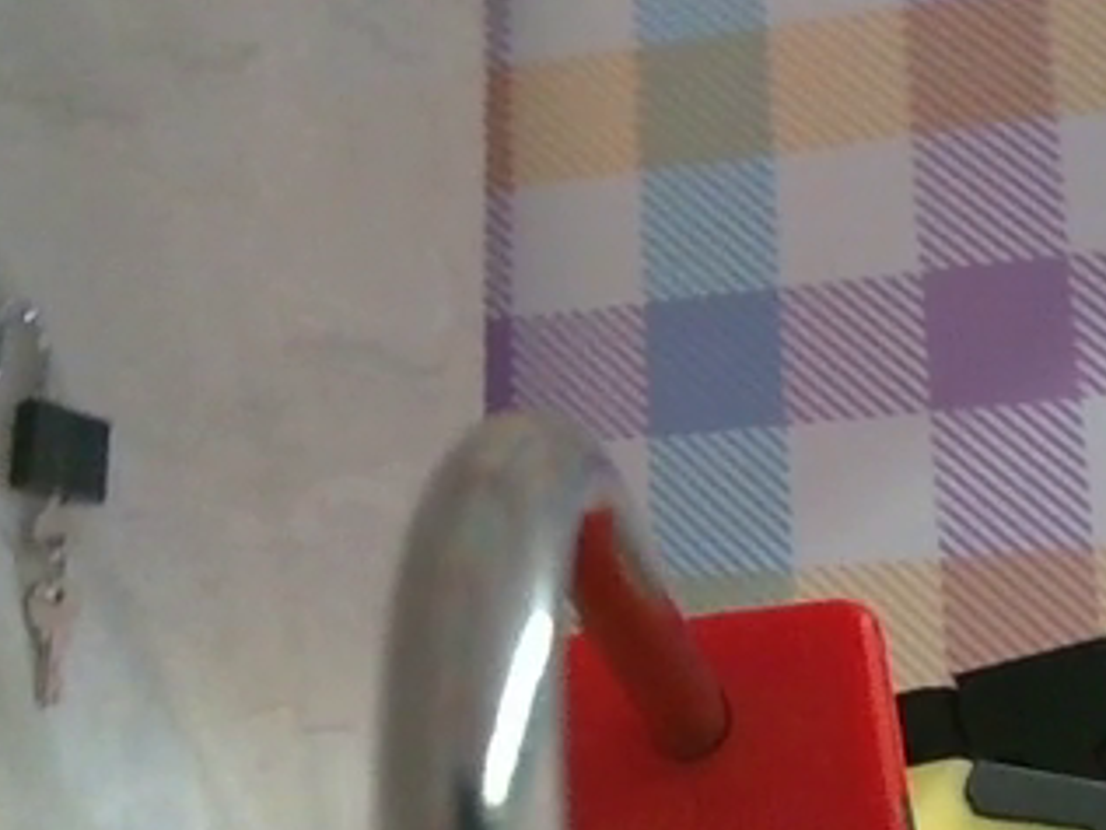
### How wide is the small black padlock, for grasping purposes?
3.1 cm

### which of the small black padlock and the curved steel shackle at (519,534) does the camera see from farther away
the small black padlock

